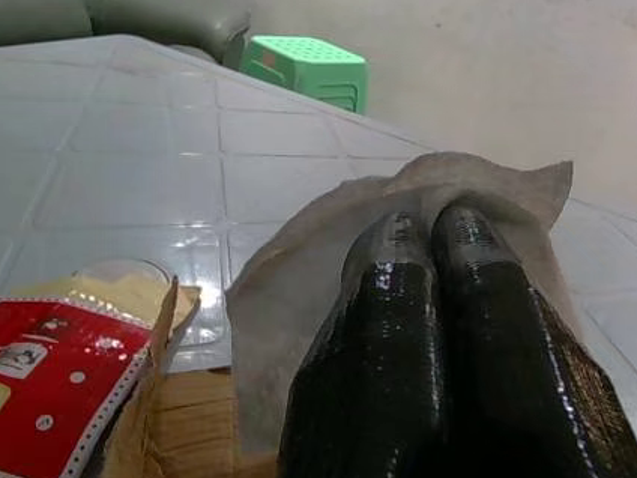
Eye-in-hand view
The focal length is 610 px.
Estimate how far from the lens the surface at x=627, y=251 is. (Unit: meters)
Maybe 0.463 meters.
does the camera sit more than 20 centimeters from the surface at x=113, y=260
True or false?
True.
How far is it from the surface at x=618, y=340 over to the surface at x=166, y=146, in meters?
0.353 meters
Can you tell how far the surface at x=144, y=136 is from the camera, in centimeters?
The depth is 49.9 centimeters.
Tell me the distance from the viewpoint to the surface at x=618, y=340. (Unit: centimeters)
35.6 centimeters.
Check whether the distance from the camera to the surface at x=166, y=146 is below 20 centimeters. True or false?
False.
